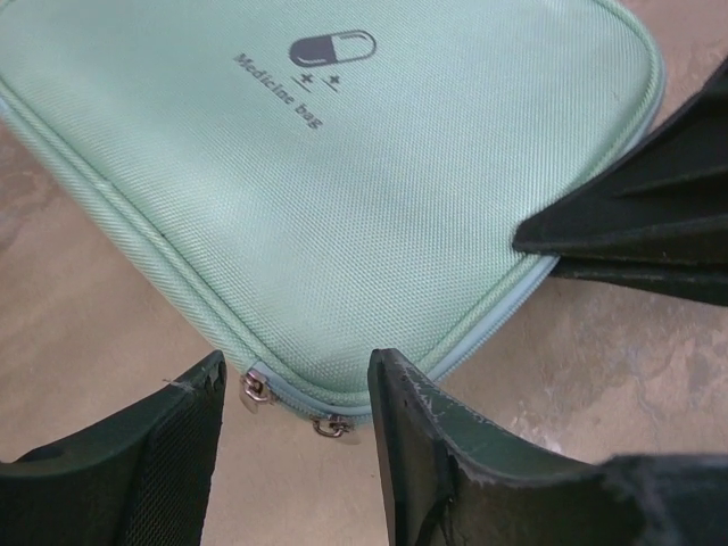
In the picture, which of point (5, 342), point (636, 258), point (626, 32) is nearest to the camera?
point (636, 258)

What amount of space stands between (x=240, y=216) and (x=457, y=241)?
83 mm

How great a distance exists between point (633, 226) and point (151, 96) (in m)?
0.190

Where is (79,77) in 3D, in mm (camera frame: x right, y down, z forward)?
(-118, -81, 194)

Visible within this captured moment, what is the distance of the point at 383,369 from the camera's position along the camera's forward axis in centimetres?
13.6

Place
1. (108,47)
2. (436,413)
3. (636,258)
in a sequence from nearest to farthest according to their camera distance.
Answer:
(436,413) → (636,258) → (108,47)

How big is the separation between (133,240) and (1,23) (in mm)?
124

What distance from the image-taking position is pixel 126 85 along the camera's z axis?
19.6 centimetres

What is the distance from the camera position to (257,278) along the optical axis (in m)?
0.177

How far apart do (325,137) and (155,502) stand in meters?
0.151

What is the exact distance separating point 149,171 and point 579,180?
0.556ft

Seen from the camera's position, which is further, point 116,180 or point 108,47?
point 108,47

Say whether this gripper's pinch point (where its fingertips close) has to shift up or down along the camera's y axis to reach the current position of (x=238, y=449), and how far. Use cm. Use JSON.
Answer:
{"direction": "down", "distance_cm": 6.3}

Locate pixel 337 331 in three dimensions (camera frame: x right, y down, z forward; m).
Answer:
(-0.010, 0.021, 0.174)

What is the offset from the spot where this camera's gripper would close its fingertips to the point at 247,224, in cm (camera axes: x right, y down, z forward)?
(-2.7, -4.5, 3.5)

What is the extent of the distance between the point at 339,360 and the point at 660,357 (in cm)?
19.6

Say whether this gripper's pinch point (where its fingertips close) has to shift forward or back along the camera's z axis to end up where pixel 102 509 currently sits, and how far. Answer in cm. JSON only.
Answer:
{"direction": "back", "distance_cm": 8.1}

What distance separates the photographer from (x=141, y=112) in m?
0.192

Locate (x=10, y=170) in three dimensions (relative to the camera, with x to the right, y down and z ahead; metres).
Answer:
(-0.216, -0.063, 0.283)

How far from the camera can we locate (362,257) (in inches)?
7.23

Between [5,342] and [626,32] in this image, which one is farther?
[5,342]

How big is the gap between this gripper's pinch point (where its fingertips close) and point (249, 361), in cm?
3.0

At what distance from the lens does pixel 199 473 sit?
0.115 metres

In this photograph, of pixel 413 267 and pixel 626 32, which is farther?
pixel 626 32

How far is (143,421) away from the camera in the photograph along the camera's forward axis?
8.9 centimetres

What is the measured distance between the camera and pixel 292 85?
0.208m

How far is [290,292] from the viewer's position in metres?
0.176
